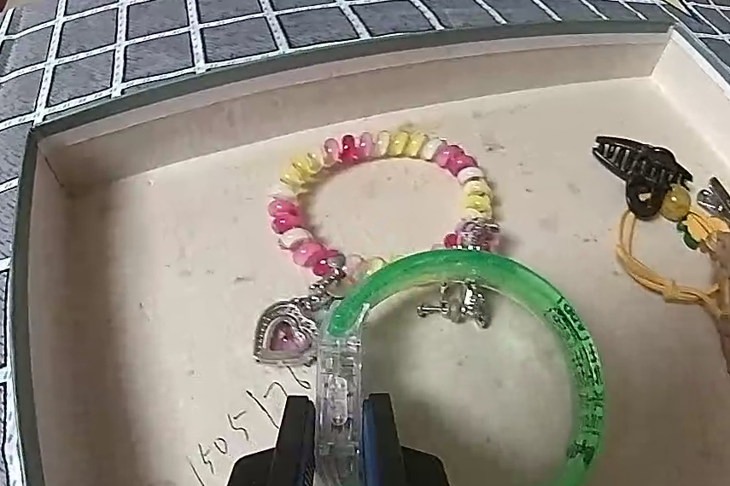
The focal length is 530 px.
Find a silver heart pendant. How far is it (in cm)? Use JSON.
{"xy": [284, 332], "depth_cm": 14.4}
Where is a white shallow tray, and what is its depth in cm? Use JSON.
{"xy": [156, 263], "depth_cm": 15.8}
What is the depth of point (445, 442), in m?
0.131
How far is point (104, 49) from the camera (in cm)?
23.3
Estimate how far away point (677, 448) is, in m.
0.128
